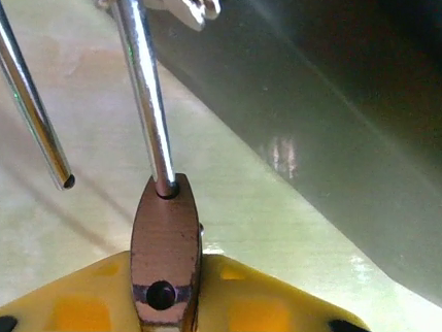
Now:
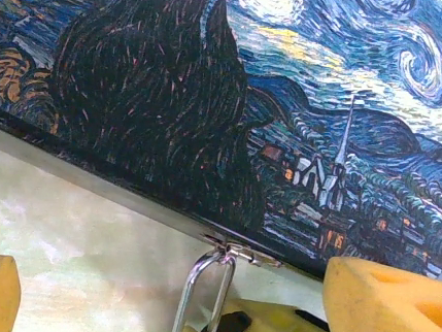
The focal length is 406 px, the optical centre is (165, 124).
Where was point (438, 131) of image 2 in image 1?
out of view
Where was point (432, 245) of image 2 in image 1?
out of view
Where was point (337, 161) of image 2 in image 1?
out of view
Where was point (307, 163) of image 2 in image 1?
out of view
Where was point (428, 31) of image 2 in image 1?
out of view
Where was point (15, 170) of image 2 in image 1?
out of view
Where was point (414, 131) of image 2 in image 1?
out of view
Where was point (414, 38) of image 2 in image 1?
out of view
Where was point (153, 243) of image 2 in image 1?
out of view
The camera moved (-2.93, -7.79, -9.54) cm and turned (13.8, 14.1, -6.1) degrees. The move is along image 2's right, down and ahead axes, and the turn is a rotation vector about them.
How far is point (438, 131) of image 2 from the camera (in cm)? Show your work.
Match in image 1: out of view, so can't triangulate
Depth ≈ 17.6 cm
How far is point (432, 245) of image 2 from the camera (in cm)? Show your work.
Match in image 1: out of view, so can't triangulate
Depth ≈ 16.5 cm
